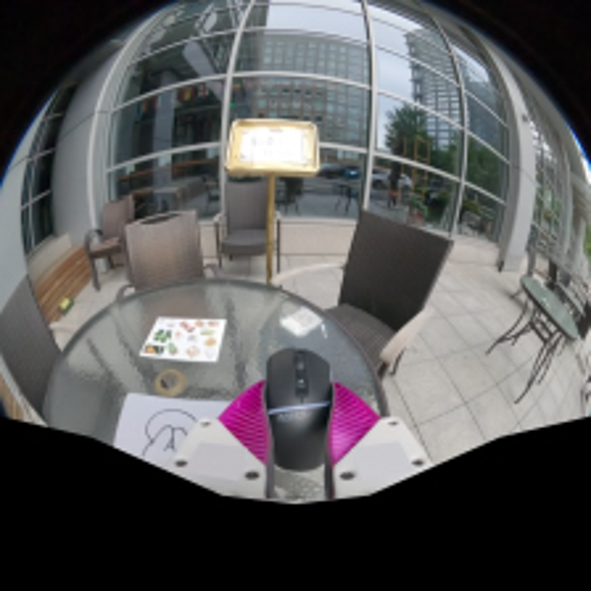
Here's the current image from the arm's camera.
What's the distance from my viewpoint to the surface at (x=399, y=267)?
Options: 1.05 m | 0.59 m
1.05 m
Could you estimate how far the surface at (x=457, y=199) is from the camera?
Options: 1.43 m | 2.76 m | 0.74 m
2.76 m
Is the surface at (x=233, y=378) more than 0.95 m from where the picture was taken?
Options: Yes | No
No
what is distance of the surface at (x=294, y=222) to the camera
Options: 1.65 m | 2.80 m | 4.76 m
2.80 m
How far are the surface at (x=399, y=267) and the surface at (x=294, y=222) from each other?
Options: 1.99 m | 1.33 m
1.99 m
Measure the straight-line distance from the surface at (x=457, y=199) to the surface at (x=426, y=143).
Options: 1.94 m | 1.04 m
1.04 m
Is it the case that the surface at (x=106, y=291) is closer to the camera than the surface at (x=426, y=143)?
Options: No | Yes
Yes
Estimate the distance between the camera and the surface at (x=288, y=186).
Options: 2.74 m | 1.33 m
2.74 m
